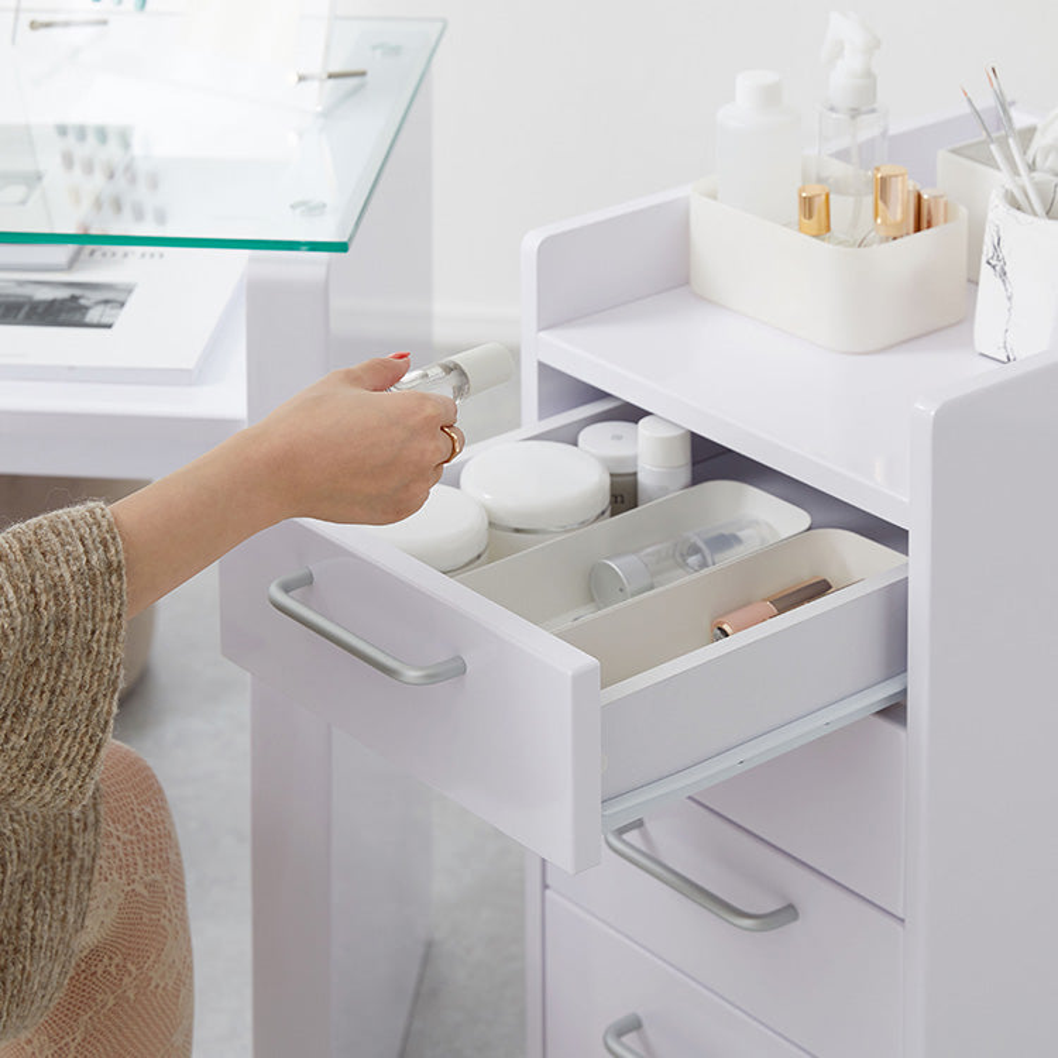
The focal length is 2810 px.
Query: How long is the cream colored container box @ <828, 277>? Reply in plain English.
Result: Around 17 centimetres, longest side.
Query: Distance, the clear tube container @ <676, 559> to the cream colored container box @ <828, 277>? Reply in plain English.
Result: About 20 centimetres apart.
